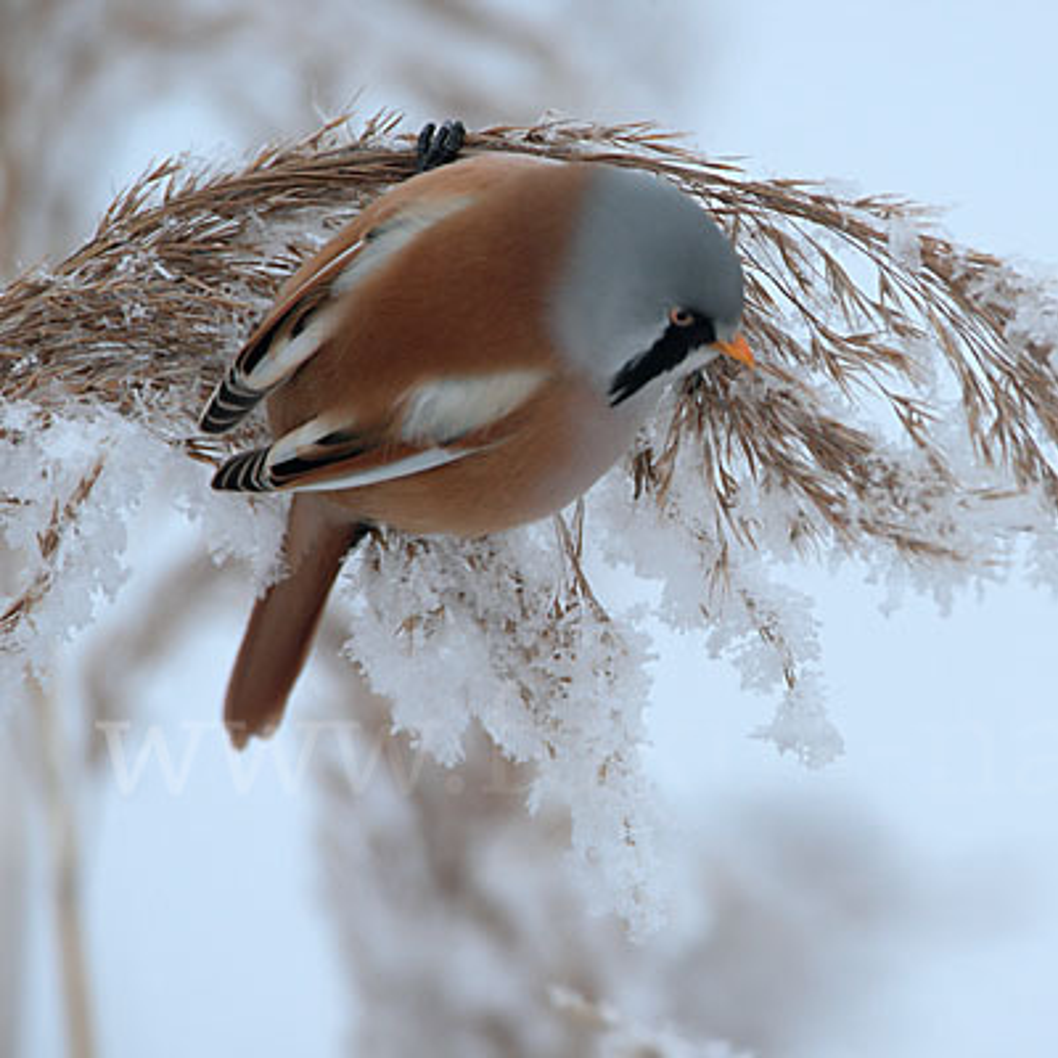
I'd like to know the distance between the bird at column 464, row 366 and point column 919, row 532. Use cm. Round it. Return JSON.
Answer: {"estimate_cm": 7}
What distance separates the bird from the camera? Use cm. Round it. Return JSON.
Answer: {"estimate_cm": 32}
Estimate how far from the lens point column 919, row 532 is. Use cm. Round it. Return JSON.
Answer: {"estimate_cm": 33}
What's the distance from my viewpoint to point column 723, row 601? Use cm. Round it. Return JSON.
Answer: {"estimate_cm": 34}
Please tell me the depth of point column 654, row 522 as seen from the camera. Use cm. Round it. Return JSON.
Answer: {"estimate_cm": 35}
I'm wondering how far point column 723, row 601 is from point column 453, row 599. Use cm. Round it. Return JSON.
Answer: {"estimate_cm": 4}
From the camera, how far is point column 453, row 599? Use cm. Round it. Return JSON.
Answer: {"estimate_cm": 35}
